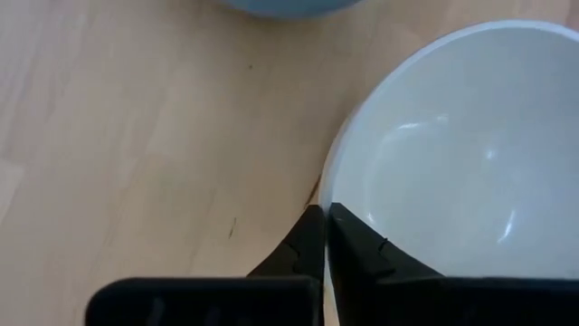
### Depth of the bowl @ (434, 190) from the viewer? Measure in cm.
14.7cm or so.

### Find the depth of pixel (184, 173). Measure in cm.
16.5cm or so.

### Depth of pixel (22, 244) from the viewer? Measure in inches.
5.8in from the camera.

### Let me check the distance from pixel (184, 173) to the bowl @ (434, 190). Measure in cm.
Looks like 13.4cm.

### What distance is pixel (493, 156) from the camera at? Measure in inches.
5.7in.

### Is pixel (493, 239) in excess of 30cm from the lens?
nope

